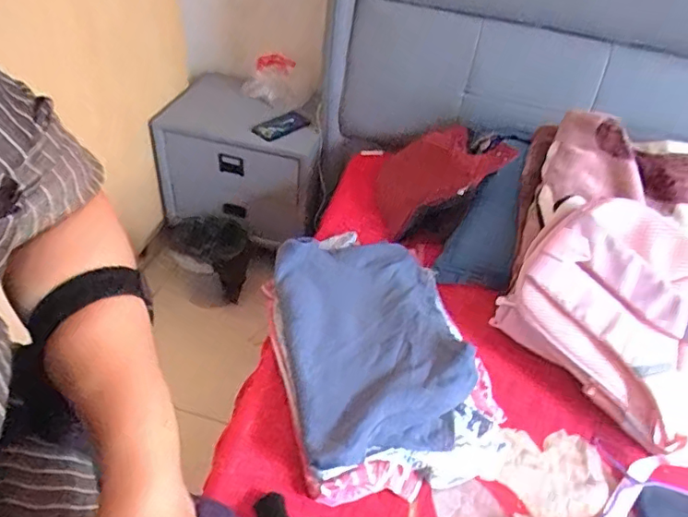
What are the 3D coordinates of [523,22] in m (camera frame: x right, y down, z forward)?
(0.422, -0.554, 1.258)

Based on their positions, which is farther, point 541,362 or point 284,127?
point 284,127

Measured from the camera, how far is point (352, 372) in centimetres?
87.3

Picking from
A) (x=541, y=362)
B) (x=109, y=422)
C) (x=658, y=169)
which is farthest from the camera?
(x=658, y=169)

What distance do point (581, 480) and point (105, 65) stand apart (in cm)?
130.0

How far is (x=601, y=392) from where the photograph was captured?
86.9 centimetres

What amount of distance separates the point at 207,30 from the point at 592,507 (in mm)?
1391

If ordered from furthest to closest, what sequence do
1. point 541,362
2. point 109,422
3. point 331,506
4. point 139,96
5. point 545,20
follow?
point 139,96, point 545,20, point 541,362, point 331,506, point 109,422

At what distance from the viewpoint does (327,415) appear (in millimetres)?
787

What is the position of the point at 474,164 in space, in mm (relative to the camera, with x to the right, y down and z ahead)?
(289, -207, 1183)

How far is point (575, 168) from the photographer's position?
3.397ft

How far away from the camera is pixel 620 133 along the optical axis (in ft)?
3.343

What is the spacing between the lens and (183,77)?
4.905 ft

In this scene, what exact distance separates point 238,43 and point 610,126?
3.131 ft

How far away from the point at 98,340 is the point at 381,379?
59.6 centimetres

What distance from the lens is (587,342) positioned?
877mm

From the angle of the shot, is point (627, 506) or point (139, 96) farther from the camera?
point (139, 96)

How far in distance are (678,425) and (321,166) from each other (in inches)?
38.58

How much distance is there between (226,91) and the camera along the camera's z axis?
1.455 metres

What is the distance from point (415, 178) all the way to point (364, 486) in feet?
2.655

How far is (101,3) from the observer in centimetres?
118.4

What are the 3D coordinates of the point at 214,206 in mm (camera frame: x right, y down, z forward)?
(-377, -151, 1555)

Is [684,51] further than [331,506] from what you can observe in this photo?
Yes
